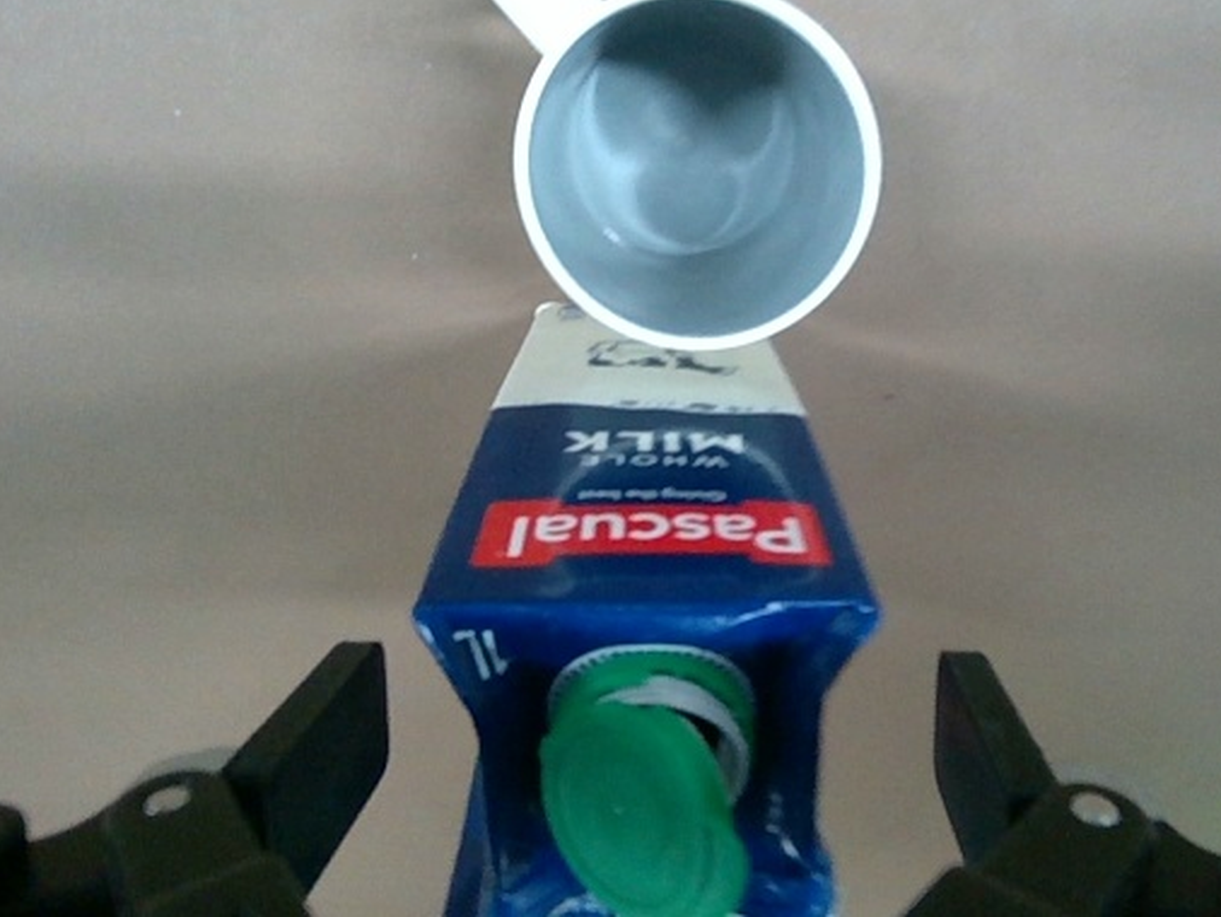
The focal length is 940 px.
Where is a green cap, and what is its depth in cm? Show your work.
Pixel: (635, 785)
Endpoints: (543, 780), (729, 783)
Size in pixels = √((729 − 543)² + (783 − 780)²) = 186 px
Real size ≈ 2.6 cm
Depth = focal length × real size ÷ size in pixels = 940 × 2.6 ÷ 186 = 13.1 cm
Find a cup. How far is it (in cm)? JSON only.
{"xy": [696, 121], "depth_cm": 29.2}
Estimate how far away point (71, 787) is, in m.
0.35
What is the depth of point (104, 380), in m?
0.31
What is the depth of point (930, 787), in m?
0.38
